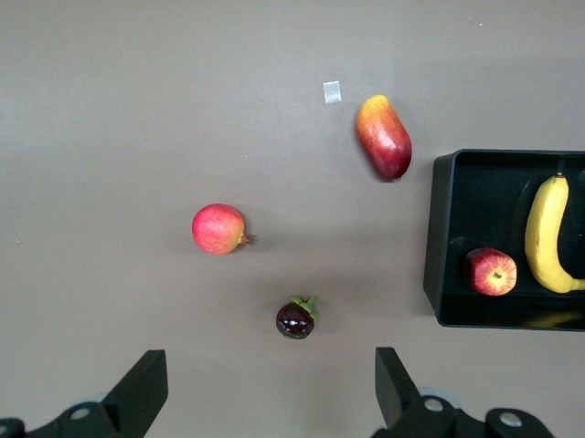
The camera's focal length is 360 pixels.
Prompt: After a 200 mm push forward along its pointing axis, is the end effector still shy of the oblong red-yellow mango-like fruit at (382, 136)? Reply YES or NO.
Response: YES.

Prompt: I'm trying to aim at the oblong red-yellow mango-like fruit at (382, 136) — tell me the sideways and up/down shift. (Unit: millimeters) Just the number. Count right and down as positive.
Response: 128, -152

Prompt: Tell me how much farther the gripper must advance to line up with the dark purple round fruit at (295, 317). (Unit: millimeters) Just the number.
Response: 373

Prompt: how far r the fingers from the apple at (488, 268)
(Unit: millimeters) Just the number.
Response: 442

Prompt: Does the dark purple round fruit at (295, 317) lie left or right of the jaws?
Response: right

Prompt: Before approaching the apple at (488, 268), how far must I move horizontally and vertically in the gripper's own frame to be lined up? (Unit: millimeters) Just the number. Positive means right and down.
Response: 285, 33

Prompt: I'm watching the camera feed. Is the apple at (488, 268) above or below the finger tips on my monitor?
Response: Above.

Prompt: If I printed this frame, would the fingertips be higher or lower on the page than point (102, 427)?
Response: Higher.

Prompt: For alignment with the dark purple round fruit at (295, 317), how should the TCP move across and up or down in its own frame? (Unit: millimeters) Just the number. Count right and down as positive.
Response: 10, 116

